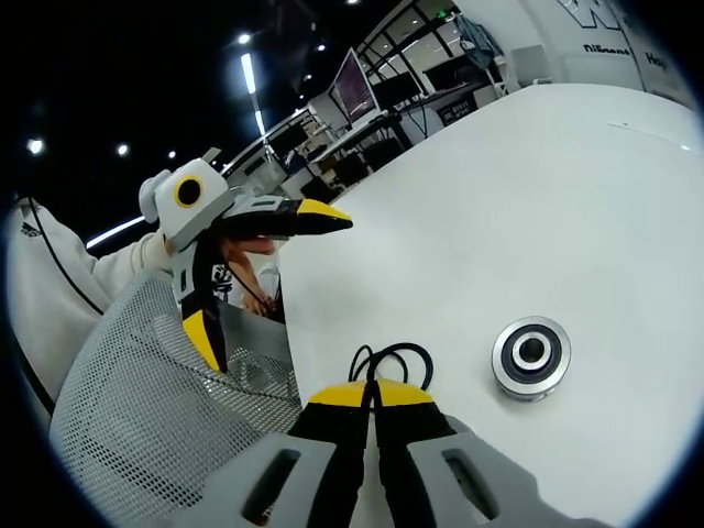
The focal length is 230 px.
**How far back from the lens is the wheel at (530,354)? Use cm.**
Approximately 8.2 centimeters.

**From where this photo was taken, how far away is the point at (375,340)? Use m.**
That's 0.170 meters.

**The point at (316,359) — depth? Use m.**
It's 0.190 meters away.

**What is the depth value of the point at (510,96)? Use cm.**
About 52.4 centimeters.

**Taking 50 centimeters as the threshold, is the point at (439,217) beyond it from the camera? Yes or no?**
No.

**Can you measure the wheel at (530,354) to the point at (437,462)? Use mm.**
Approximately 71 millimeters.

